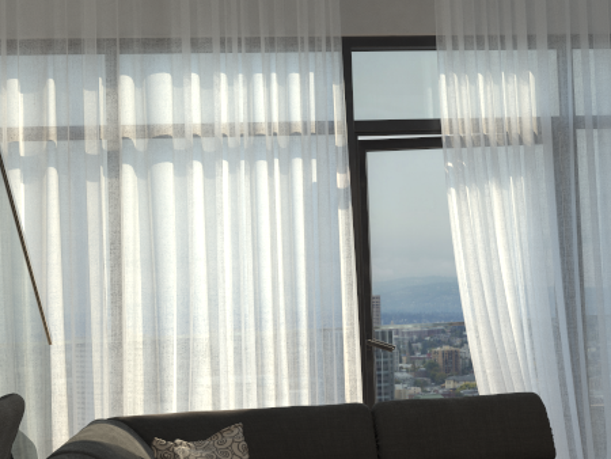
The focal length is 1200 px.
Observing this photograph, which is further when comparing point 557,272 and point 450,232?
point 450,232

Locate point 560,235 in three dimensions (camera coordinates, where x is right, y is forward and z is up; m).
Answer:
(1.31, 6.12, -0.03)

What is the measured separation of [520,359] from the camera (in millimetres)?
5879

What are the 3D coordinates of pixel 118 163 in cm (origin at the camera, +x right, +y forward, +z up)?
(-89, 596, 32)

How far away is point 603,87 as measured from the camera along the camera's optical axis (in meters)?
6.07

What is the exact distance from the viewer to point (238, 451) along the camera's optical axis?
4.17 meters

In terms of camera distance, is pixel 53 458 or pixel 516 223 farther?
pixel 516 223

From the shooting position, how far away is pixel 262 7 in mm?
6013

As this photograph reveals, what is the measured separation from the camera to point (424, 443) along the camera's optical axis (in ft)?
14.2

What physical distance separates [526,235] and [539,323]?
0.45 m

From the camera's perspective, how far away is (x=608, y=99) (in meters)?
6.06

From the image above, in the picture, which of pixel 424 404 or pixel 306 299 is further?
pixel 306 299

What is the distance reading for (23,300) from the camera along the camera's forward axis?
3981 millimetres

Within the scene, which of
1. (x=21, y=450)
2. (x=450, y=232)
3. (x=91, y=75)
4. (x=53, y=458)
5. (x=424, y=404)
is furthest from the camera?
(x=450, y=232)

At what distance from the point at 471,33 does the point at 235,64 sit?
120cm

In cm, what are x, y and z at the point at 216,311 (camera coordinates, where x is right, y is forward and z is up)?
(-42, 591, -40)

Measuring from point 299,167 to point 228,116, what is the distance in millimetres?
443

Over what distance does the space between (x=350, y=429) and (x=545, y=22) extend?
105 inches

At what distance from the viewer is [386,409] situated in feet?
14.5

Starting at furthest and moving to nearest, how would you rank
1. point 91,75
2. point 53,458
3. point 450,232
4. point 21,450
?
point 450,232 → point 91,75 → point 21,450 → point 53,458

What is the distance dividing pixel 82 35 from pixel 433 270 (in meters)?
2.16

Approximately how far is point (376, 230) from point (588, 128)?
1.26 m

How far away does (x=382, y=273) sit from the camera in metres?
6.46
